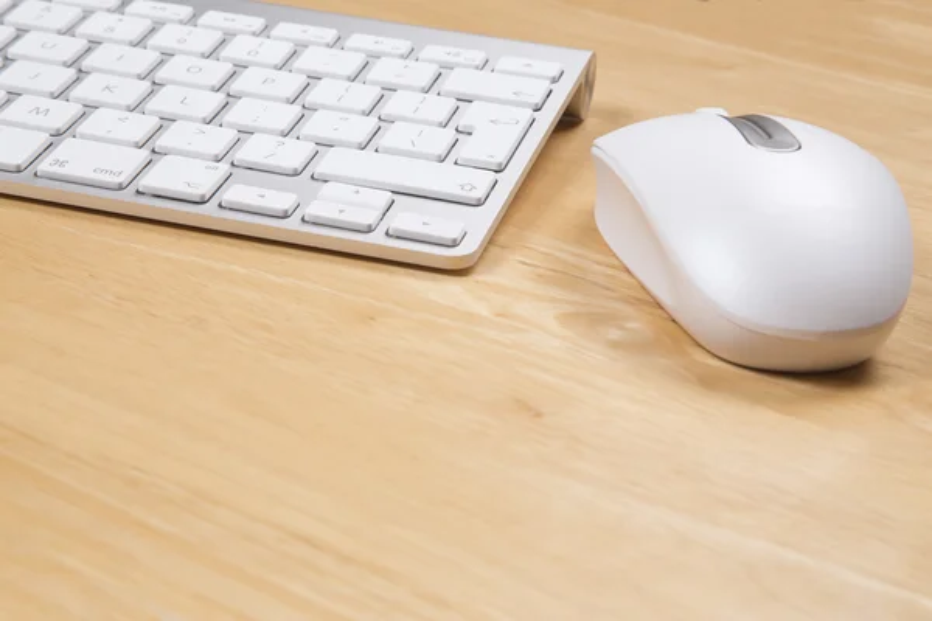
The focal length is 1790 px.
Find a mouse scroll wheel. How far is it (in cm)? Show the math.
Location: (766, 132)
Opposite edges: (726, 117), (800, 148)
Span in the image = sqrt((800 - 726)^2 + (148 - 117)^2) = 80 px
Actual span ≈ 1.8 cm
Depth = focal length * actual span / span in the image = 1790 * 1.8 / 80 = 40.3 cm
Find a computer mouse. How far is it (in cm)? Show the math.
Location: (760, 236)
Opposite edges: (592, 152), (903, 308)
Span in the image = sqrt((903 - 592)^2 + (308 - 152)^2) = 348 px
Actual span ≈ 7.5 cm
Depth = focal length * actual span / span in the image = 1790 * 7.5 / 348 = 38.6 cm
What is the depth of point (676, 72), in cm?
51.7
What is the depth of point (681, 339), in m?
0.402
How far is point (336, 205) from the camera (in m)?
0.423
